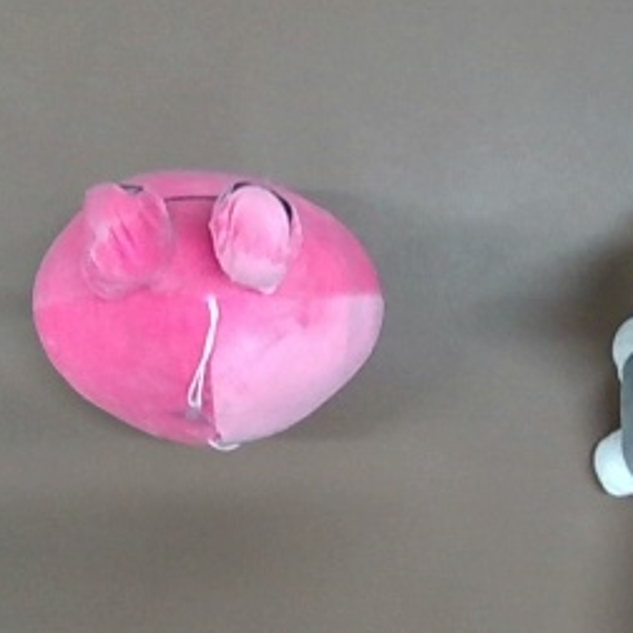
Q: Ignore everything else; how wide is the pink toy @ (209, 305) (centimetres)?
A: Around 16.9 cm across.
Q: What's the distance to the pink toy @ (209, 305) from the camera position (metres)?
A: The camera is 0.467 m from the pink toy @ (209, 305).
